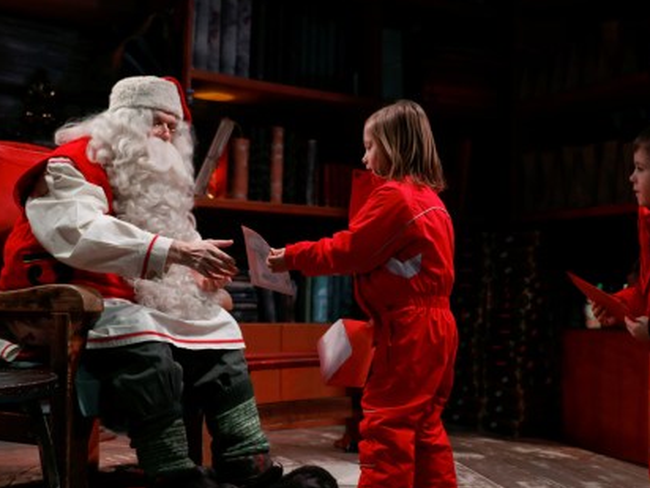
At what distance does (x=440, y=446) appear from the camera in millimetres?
2158

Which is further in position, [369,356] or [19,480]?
[19,480]

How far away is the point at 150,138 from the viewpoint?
8.09ft

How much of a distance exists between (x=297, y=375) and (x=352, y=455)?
820 millimetres

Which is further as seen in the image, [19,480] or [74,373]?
[19,480]

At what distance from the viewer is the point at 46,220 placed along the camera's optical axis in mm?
2224

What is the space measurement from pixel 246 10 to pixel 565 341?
1.97m

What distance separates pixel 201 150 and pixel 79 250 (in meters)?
1.90

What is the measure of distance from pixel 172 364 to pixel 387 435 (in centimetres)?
56

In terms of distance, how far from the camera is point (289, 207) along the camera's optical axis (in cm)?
390

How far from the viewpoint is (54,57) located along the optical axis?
3.93 meters

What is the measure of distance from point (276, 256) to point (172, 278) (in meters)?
0.37

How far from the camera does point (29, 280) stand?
231 cm

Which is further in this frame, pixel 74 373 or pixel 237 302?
pixel 237 302

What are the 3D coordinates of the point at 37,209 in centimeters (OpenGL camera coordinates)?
(-71, 8, -225)

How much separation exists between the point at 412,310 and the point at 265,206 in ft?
6.05

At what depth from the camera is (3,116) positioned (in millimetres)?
3816

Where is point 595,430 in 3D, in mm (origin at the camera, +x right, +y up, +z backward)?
(1102, -758, -3583)

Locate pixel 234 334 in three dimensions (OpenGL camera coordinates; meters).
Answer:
(-0.24, -0.24, -2.39)

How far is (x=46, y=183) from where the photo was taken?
230 centimetres

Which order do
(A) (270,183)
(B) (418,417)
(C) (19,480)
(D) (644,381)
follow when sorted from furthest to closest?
(A) (270,183)
(D) (644,381)
(C) (19,480)
(B) (418,417)

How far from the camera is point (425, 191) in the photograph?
2.18 m

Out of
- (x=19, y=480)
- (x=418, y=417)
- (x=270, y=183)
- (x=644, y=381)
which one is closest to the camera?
(x=418, y=417)
